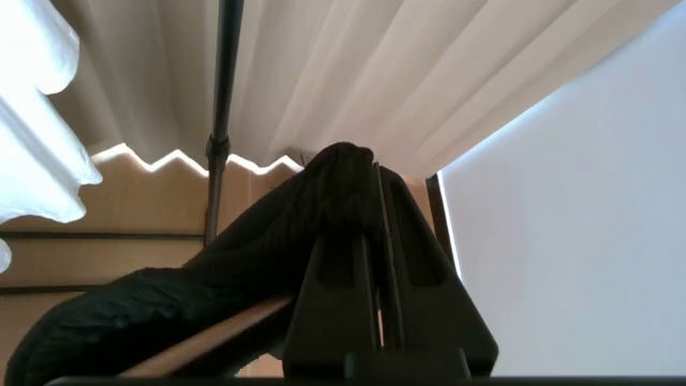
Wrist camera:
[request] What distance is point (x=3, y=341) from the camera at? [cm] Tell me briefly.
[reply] That's 86 cm.
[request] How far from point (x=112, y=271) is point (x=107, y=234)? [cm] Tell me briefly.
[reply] I'd say 12 cm.
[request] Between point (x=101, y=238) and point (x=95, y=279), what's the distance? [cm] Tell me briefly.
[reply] They're about 12 cm apart.
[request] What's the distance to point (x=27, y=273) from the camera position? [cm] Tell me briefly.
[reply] Roughly 92 cm.
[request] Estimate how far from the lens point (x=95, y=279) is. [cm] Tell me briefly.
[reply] Around 98 cm.
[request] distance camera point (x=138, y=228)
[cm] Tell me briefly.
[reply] Looks like 108 cm.
